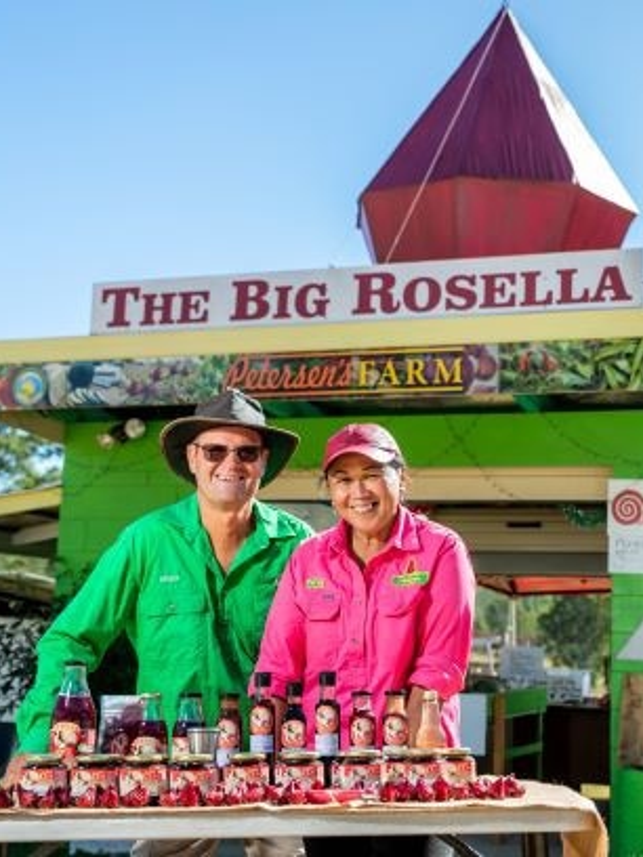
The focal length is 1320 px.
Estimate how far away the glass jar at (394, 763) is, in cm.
332.6
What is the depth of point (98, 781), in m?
3.273
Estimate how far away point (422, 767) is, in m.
3.336
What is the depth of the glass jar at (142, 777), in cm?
327.3
